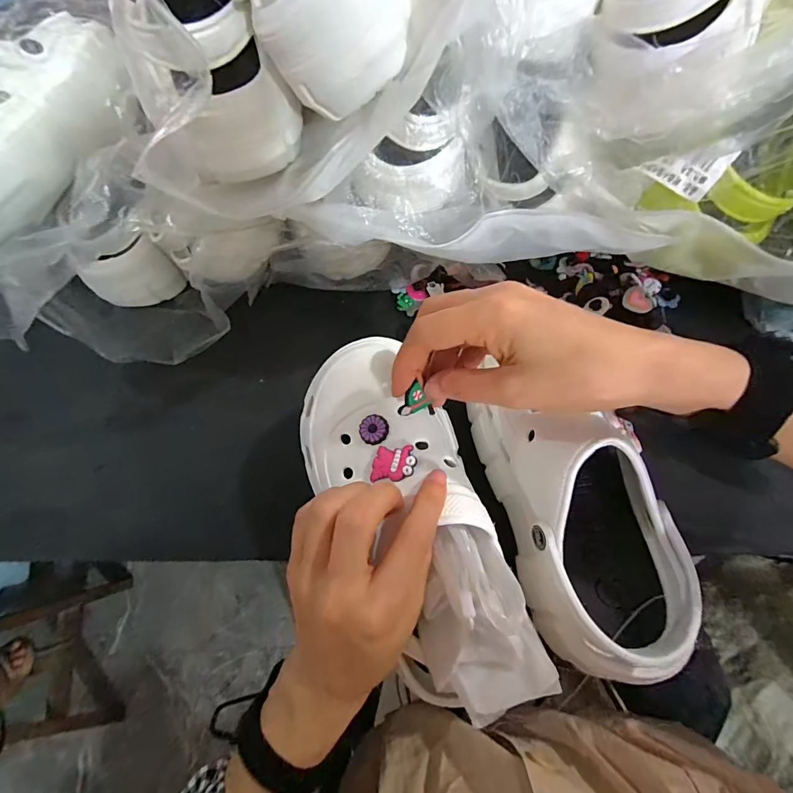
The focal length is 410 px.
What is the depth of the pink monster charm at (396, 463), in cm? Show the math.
Endpoints: (371, 463), (417, 463)
True size: about 2.8 cm
Size in the image = 417 - 371 = 46 px
Distance from the camera = focal length * true size / size in the image = 410 * 2.8 / 46 = 25.0 cm
